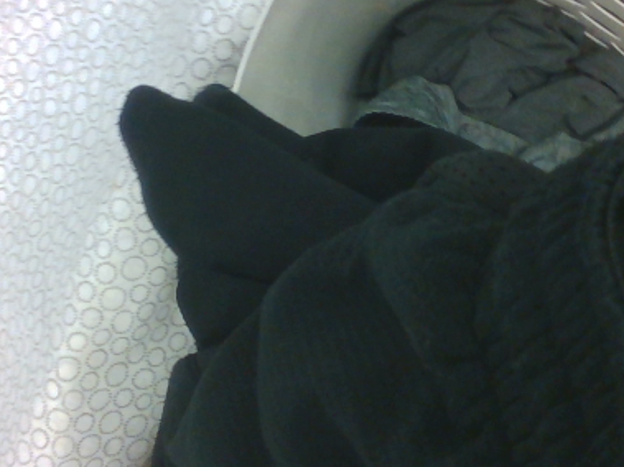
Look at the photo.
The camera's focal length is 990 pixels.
Give me the depth of the spot at pixel <74, 380>. [centimeters]
Answer:
67.6
Give me the depth of the spot at pixel <132, 27>. [centimeters]
Answer:
72.8
Give me the depth of the spot at pixel <76, 438>. [centimeters]
Answer:
68.2
Give me the depth of the spot at pixel <96, 428>. [centimeters]
Answer:
68.2
Give me the depth of the spot at pixel <89, 53>. [centimeters]
Answer:
73.9
